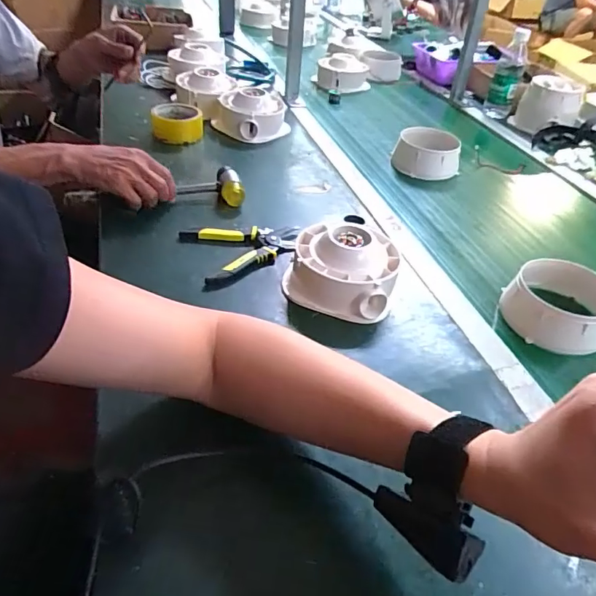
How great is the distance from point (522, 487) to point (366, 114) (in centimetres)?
101.0

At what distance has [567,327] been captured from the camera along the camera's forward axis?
539 mm

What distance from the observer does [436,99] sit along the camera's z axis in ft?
4.05

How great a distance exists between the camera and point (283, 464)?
393mm

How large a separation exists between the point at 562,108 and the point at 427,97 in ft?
1.09

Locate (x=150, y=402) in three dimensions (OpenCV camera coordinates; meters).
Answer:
(-0.135, 0.096, 0.440)

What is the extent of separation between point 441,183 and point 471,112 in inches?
16.49

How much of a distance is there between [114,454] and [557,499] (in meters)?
0.33

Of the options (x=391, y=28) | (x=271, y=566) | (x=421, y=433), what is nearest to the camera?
(x=421, y=433)

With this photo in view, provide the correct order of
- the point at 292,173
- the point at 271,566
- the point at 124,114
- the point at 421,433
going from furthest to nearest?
the point at 124,114 > the point at 292,173 > the point at 271,566 > the point at 421,433

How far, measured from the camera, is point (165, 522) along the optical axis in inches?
13.95

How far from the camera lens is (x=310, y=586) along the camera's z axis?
0.34 meters

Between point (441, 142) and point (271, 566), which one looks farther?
point (441, 142)

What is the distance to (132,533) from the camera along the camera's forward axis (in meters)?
0.34

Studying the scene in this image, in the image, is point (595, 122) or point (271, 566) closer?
point (271, 566)

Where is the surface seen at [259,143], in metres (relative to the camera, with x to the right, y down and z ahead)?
(-0.073, -0.291, 0.901)

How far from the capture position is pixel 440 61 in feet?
4.22

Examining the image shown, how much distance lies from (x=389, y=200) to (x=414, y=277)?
216 mm

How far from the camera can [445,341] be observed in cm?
53.9

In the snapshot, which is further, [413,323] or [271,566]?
[413,323]

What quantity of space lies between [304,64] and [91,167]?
99.5 centimetres

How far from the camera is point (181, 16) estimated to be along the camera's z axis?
1282 mm

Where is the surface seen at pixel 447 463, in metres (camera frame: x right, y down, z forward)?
(0.093, 0.103, 0.299)
